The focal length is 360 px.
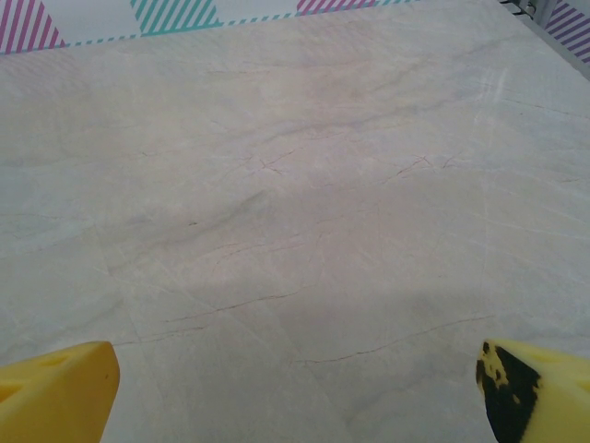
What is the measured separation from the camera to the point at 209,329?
6.52 inches

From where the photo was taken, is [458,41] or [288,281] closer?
[288,281]

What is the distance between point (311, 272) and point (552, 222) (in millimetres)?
128

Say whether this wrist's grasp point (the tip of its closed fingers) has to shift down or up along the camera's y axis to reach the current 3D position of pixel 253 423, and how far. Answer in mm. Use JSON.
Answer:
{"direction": "down", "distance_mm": 43}

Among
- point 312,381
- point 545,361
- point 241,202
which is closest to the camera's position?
point 545,361

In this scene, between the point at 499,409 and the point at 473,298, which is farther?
the point at 473,298

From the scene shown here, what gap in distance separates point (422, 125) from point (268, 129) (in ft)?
0.345

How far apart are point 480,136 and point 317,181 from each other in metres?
0.111

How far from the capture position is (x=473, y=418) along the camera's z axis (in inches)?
5.27

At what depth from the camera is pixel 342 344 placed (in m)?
0.156

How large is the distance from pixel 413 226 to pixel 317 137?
9.2cm

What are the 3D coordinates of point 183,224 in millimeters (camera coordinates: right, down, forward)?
(-61, 1, 207)

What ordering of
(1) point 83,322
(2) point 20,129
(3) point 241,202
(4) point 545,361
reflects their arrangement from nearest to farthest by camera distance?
(4) point 545,361, (1) point 83,322, (3) point 241,202, (2) point 20,129

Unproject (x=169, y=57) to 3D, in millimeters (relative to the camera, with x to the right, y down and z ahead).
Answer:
(-114, -155, 338)

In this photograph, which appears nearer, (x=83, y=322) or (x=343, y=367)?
(x=343, y=367)

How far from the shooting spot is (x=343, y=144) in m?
0.238

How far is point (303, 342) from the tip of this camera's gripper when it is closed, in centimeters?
6.7

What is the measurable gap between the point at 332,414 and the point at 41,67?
40.3 cm

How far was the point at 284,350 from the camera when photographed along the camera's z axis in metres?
0.156

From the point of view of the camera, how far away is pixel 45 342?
6.61 inches

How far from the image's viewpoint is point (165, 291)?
0.591 feet

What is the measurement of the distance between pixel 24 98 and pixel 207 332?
11.54 inches

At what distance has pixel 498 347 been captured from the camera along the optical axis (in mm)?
84

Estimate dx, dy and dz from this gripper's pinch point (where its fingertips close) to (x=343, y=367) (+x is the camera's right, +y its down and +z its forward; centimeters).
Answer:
(2.0, 2.5, 5.7)

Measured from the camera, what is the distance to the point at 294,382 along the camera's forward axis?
0.485ft

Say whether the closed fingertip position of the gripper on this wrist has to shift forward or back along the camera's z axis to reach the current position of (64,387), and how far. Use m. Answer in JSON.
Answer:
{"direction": "back", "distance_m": 0.019}

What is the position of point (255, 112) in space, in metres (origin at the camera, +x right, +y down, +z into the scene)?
(-0.026, -0.082, 0.270)
